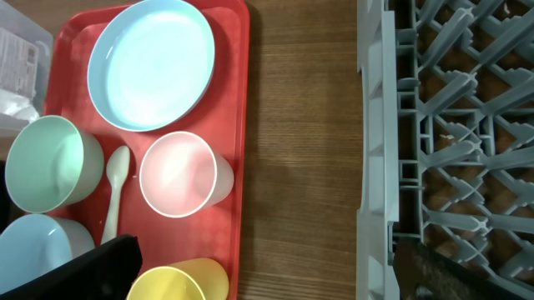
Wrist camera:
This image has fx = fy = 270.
> Would the gripper have to move left or right to meet the pink cup at [186, 174]?
left
> quick check: the yellow cup at [160, 282] left or right of the tool tip
left
> What is the projected distance from the fingertips to the red tray at [201, 236] along the approach direction? Measure in cm. Leave out the unit.
17.0
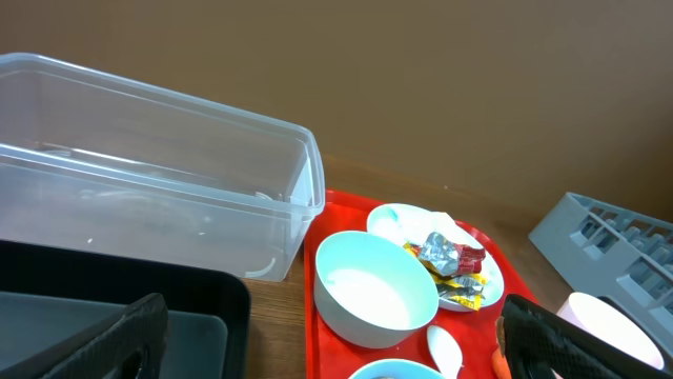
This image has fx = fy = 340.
> Would the gripper have to move left or right to meet the white spoon at [445, 348]?
right
> What is the projected distance from the fingertips to the white spoon at [445, 348] along the approach direction? Measure in cm. Leave out the unit.
14.7
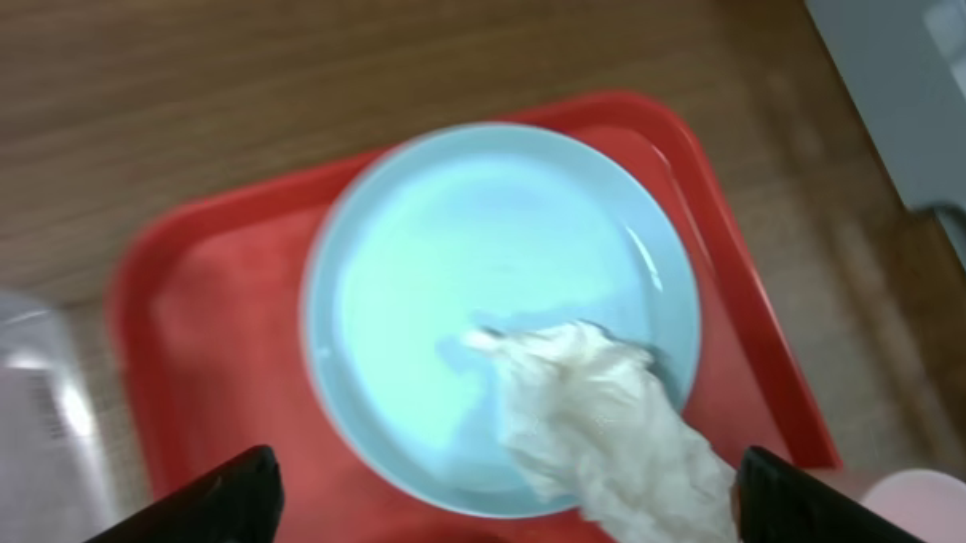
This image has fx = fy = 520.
> What is the projected distance from the fingertips to the light blue bowl at [498, 232] along the approach direction? Measure in cm. Leave out the unit.
18.2
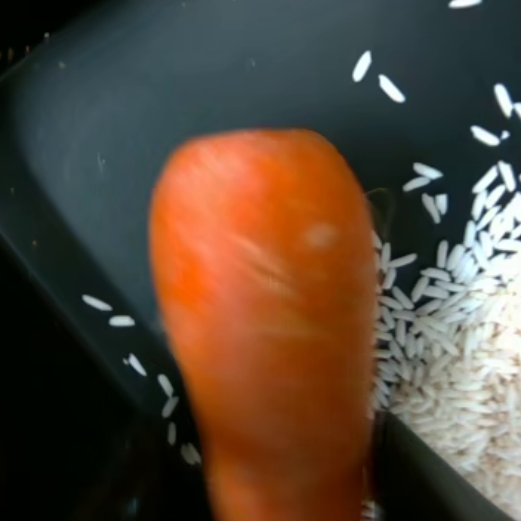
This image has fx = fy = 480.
> What is the projected distance from the fingertips to the orange carrot at [259, 215] along the approach direction? Measure in cm. Leave out the unit.
0.5
